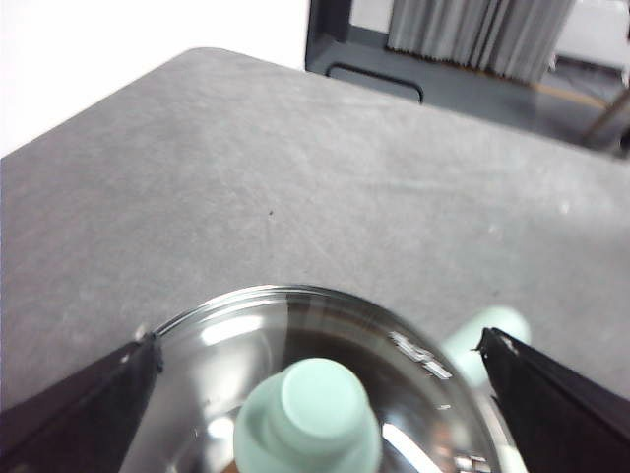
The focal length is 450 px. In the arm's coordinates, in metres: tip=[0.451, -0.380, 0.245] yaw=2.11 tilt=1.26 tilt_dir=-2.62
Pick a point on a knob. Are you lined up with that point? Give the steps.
Knob: at (313, 418)
Going straight down, the gripper lands at: (321, 392)
Gap right in the picture ≈ -0.002 m
Gap up in the picture ≈ -0.008 m
Picture right, in the arm's axes = (cos(yaw), sin(yaw)) = (cos(2.11), sin(2.11)) = (-0.513, 0.858)
Picture up, in the arm's axes = (-sin(yaw), cos(yaw)) = (-0.858, -0.513)
Move = gap right × picture right + gap up × picture up = -0.002 × (-0.513, 0.858) + (-0.008) × (-0.858, -0.513) = (0.008, 0.002) m
New position = tip + move = (0.451, -0.380) + (0.008, 0.002) = (0.459, -0.378) m
Distance to move = √(0.008² + 0.002²) = 0.008 m
Lined up (within 0.02 m)? 0.008 < 0.02, so yes
